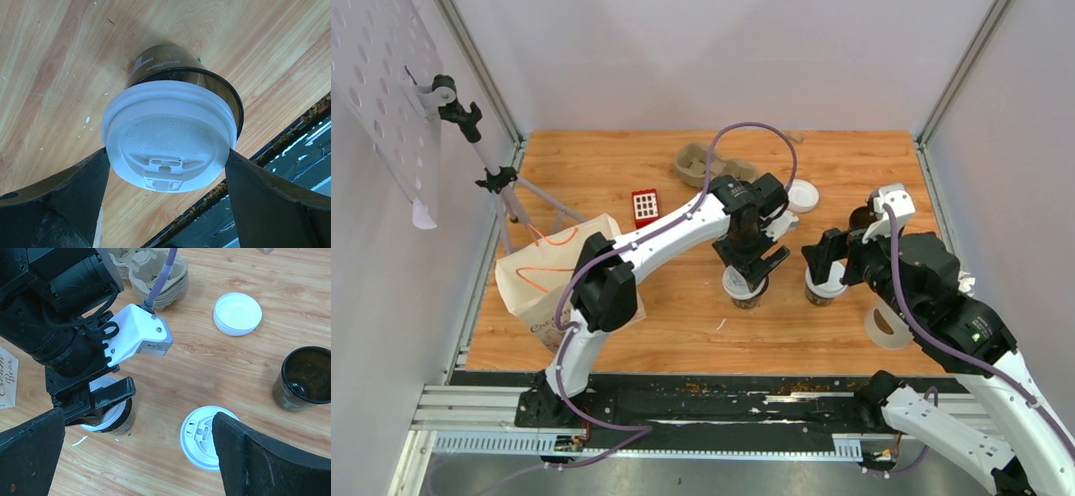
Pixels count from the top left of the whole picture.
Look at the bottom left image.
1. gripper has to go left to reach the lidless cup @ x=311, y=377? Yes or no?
No.
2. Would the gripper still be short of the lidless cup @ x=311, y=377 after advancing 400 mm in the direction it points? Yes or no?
No.
